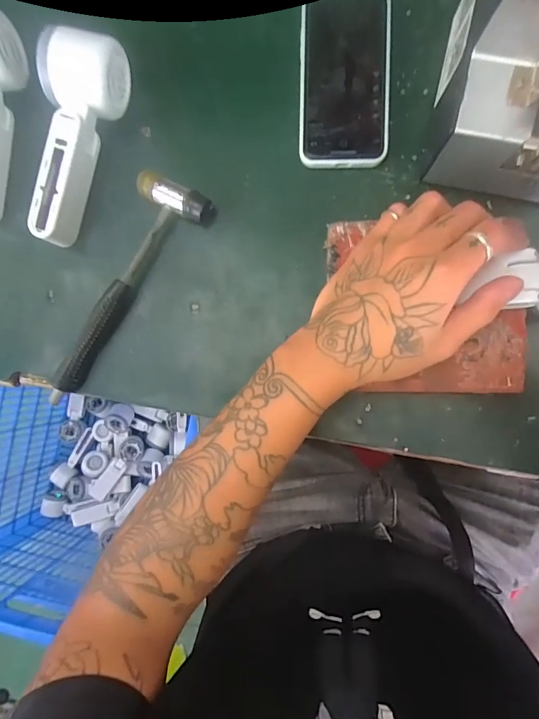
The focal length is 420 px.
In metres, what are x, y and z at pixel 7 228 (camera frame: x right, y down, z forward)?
(-0.240, -0.120, 0.381)

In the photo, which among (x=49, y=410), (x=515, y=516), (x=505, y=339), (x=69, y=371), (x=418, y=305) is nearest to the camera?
(x=418, y=305)

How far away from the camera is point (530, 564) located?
46.3 centimetres

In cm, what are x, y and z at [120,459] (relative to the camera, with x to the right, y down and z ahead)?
(-37.0, 24.9, 103.2)

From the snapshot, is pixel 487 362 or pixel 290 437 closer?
pixel 290 437

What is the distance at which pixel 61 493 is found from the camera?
1.063 metres

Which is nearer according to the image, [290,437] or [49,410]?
[290,437]

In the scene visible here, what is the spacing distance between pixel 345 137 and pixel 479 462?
11.56 inches

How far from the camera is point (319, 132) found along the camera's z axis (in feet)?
1.157

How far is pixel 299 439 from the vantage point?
0.286 meters

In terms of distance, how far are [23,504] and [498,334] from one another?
43.42 inches

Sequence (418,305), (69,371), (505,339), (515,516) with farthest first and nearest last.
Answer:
(515,516) > (69,371) > (505,339) > (418,305)

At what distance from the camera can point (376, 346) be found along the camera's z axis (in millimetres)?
261

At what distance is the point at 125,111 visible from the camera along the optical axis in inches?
14.40

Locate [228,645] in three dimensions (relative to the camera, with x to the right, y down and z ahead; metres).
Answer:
(-0.031, 0.216, 0.314)

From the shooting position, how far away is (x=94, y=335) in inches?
13.87

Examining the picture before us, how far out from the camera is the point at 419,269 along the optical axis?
0.816ft

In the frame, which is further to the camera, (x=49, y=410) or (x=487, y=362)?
(x=49, y=410)

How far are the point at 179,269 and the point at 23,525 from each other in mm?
965

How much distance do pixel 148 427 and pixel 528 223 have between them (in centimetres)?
95.0

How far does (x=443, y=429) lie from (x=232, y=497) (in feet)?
0.612

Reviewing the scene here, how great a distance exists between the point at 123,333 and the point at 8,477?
0.792 metres

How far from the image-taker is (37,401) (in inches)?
39.47
